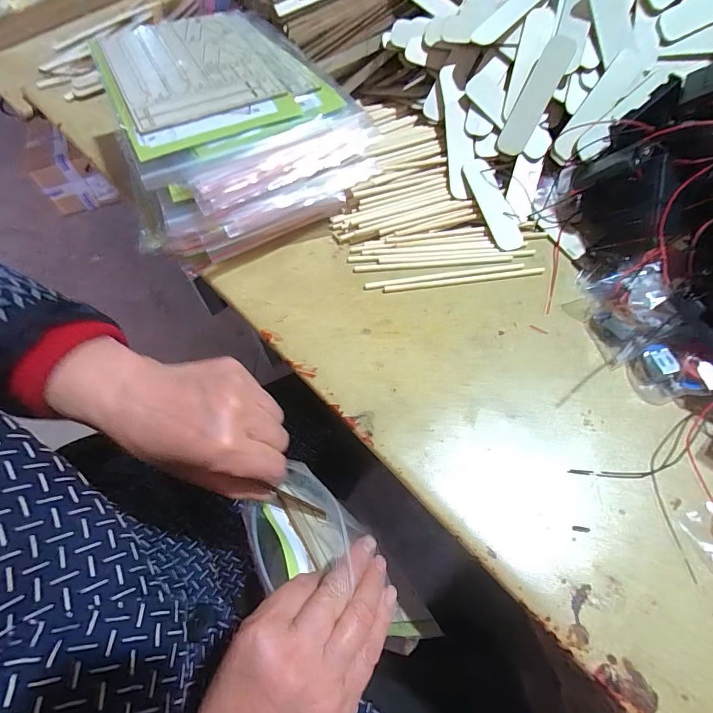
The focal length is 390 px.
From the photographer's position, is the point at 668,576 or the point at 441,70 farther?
the point at 441,70

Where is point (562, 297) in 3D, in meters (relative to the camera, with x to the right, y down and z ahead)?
(0.185, -0.053, 0.352)

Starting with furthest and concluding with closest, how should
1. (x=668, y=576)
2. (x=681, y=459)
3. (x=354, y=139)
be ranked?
(x=354, y=139) > (x=681, y=459) > (x=668, y=576)

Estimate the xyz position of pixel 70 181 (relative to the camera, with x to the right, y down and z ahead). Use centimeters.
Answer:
(-97.0, -59.4, 132.1)

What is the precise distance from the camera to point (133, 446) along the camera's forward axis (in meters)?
0.24

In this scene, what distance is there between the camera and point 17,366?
237 mm

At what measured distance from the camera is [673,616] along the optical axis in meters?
0.23

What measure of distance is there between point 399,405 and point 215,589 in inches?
9.34

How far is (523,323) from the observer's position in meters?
0.34

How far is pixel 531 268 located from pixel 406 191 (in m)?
0.14

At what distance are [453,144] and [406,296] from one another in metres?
0.18

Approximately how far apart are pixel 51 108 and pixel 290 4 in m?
0.34

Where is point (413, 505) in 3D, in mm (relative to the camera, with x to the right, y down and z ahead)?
(134, 350, 913)

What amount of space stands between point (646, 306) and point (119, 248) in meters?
1.49

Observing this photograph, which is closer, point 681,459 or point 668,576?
point 668,576

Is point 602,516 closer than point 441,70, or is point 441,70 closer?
point 602,516

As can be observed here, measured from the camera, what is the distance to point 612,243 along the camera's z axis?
0.35 m

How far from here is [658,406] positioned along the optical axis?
0.983ft

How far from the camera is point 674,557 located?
250mm

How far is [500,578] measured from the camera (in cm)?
24.7

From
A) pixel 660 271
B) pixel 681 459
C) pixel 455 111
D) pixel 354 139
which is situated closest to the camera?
pixel 681 459

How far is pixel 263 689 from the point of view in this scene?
7.57 inches

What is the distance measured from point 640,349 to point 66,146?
163.3 centimetres
